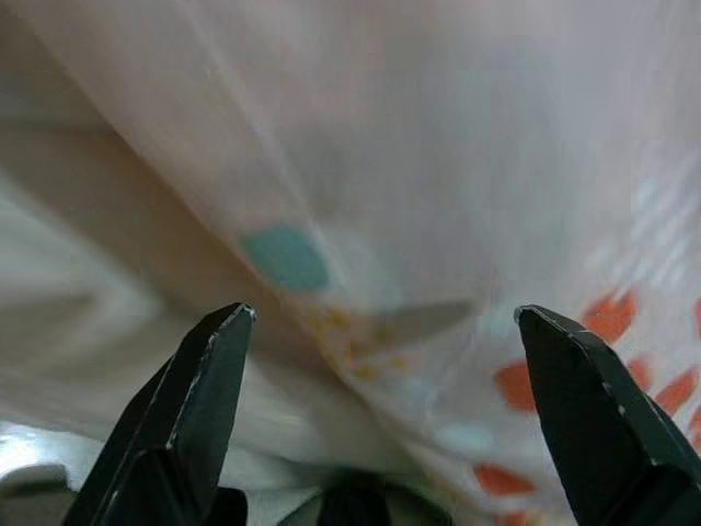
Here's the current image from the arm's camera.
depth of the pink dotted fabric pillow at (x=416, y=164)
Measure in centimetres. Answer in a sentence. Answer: The distance from the camera to the pink dotted fabric pillow at (x=416, y=164) is 9.8 centimetres.
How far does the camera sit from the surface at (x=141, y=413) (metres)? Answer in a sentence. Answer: The surface at (x=141, y=413) has a depth from the camera of 0.071 metres.
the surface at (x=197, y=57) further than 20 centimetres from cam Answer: no
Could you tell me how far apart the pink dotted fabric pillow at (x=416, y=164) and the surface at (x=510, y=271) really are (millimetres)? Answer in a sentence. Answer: The surface at (x=510, y=271) lies at a distance from the pink dotted fabric pillow at (x=416, y=164) of about 43 millimetres.
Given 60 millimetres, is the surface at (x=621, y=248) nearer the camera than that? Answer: no
